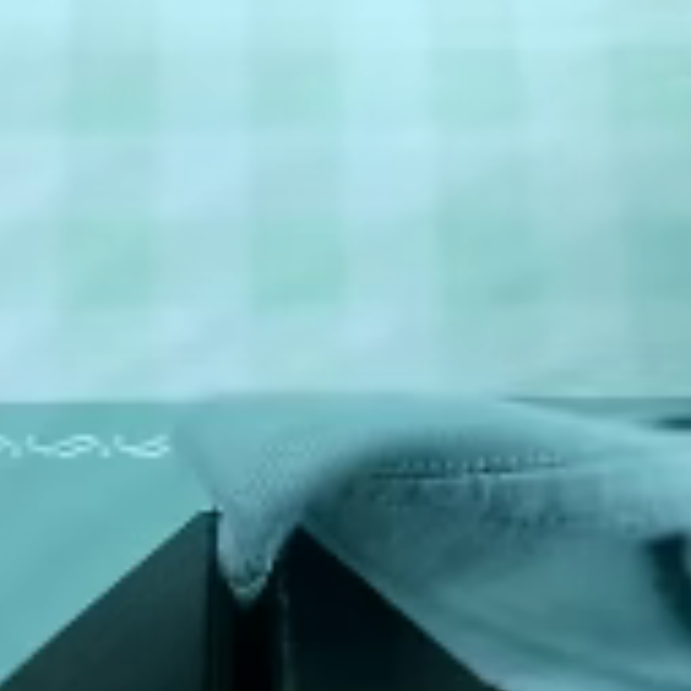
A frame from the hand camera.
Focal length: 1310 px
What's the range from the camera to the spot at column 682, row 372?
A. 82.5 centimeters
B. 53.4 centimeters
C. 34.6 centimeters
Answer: B
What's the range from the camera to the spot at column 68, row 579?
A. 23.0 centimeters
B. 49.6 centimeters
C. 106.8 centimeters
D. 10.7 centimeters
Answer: B
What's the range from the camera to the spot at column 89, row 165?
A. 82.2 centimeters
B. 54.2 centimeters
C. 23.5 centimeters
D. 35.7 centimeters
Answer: B
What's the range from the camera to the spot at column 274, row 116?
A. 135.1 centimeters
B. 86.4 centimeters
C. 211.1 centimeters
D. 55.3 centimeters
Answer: D
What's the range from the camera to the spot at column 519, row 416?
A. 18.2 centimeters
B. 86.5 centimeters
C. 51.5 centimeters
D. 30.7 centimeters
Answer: C
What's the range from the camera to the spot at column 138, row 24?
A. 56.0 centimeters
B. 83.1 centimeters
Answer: A
